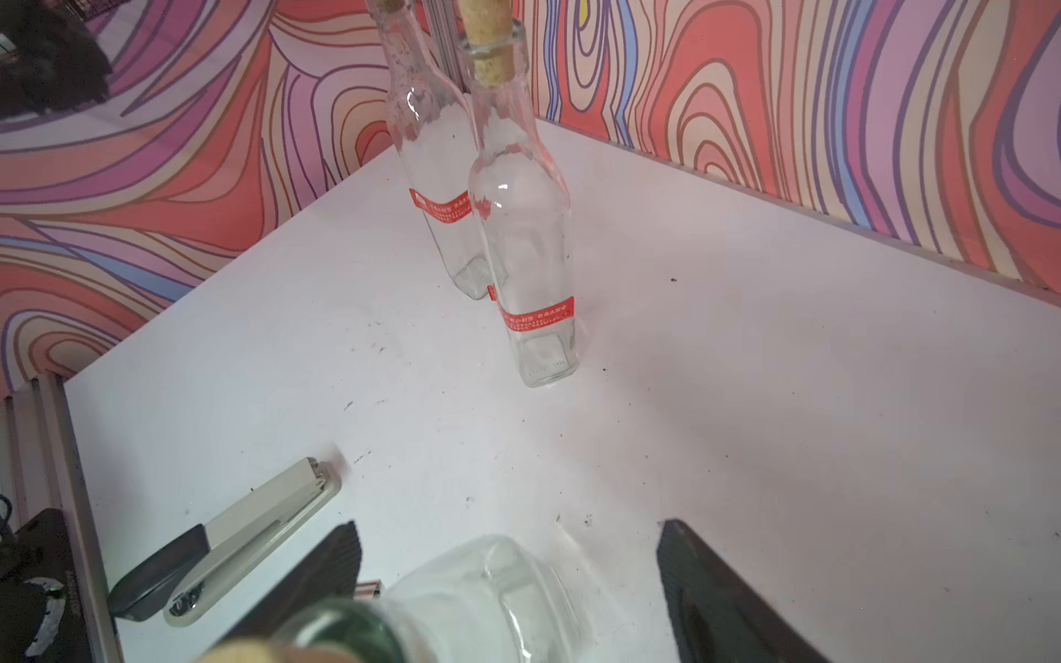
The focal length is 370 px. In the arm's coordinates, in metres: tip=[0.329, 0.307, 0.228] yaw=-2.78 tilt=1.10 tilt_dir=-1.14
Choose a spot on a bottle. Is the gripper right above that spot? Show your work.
Bottle: pixel (517, 189)
Spot straight below the gripper: (552, 593)
Error right in the image ≈ -0.001 m
Error up in the image ≈ 0.162 m
Image right, in the arm's axes = (cos(yaw), sin(yaw)) = (cos(-2.78), sin(-2.78)) = (-0.935, -0.354)
Image up, in the arm's axes = (-sin(yaw), cos(yaw)) = (0.354, -0.935)
Move = error right * image right + error up * image up = -0.001 * (-0.935, -0.354) + 0.162 * (0.354, -0.935) = (0.058, -0.151) m
Target = tip + move = (0.329, 0.307) + (0.058, -0.151) = (0.387, 0.156) m
Length of the move = sqrt(0.058^2 + (-0.151)^2) = 0.162 m
Lined up (within 0.02 m)? 0.162 >= 0.02, so no
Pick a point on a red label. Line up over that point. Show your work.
Red label: pixel (451, 210)
Spot straight below the gripper: (552, 593)
Error right in the image ≈ -0.069 m
Error up in the image ≈ 0.259 m
Image right, in the arm's axes = (cos(yaw), sin(yaw)) = (cos(-2.78), sin(-2.78)) = (-0.935, -0.354)
Image up, in the arm's axes = (-sin(yaw), cos(yaw)) = (0.354, -0.935)
Move = error right * image right + error up * image up = -0.069 * (-0.935, -0.354) + 0.259 * (0.354, -0.935) = (0.156, -0.218) m
Target = tip + move = (0.329, 0.307) + (0.156, -0.218) = (0.485, 0.089) m
Length of the move = sqrt(0.156^2 + (-0.218)^2) = 0.268 m
Already lined up (within 0.02 m)? 0.268 >= 0.02, so no
